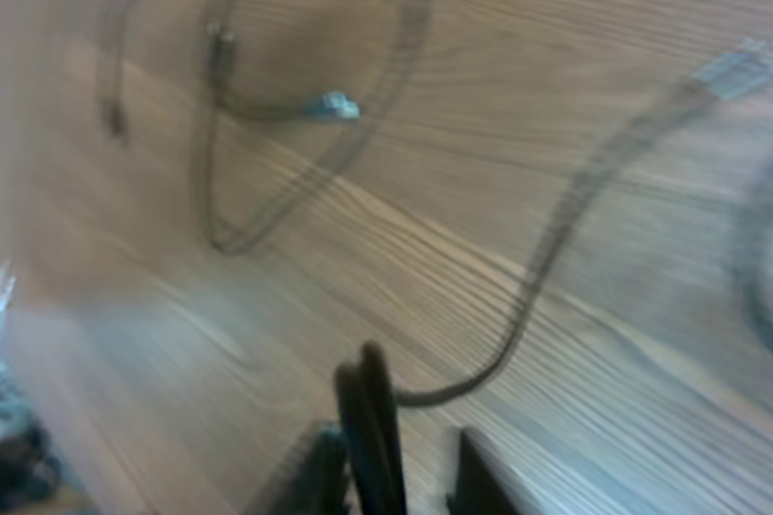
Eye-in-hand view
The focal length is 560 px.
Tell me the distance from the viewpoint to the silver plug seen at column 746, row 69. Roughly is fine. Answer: 0.25 metres
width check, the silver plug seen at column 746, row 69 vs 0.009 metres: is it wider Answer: yes
